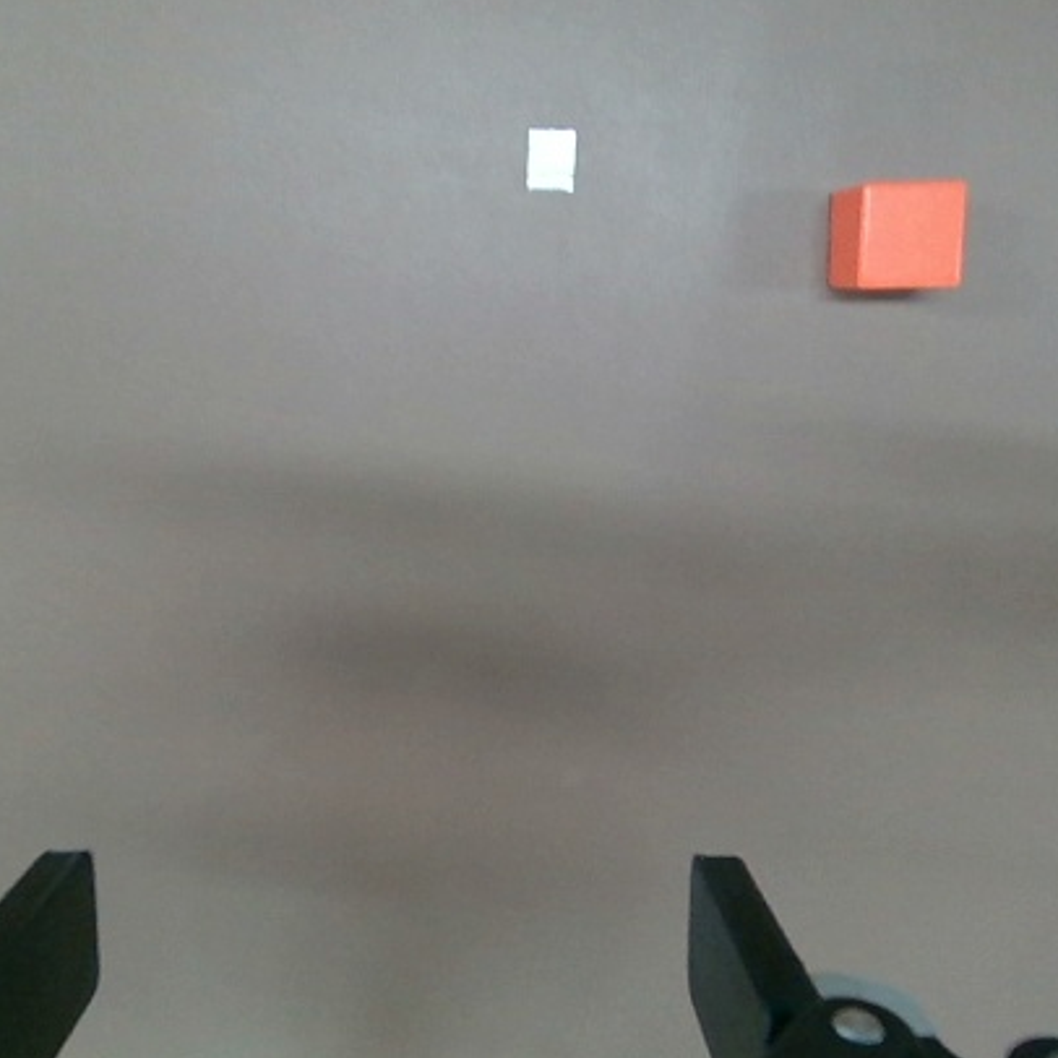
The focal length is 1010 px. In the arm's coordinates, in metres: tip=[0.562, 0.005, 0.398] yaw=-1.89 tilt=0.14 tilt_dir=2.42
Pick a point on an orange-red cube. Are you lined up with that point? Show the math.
Orange-red cube: at (900, 230)
Where the gripper would land: (480, 449)
Offset right in the image ≈ 0.203 m
Offset up in the image ≈ 0.111 m
Image right, in the arm's axes = (cos(yaw), sin(yaw)) = (cos(-1.89), sin(-1.89)) = (-0.314, -0.949)
Image up, in the arm's axes = (-sin(yaw), cos(yaw)) = (0.949, -0.314)
Move = offset right · image right + offset up · image up = 0.203 · (-0.314, -0.949) + 0.111 · (0.949, -0.314) = (0.042, -0.228) m
New position = tip + move = (0.562, 0.005) + (0.042, -0.228) = (0.604, -0.223) m
Distance to move = √(0.042² + (-0.228)²) = 0.232 m
Lined up (within 0.02 m)? 0.232 ≥ 0.02, so no
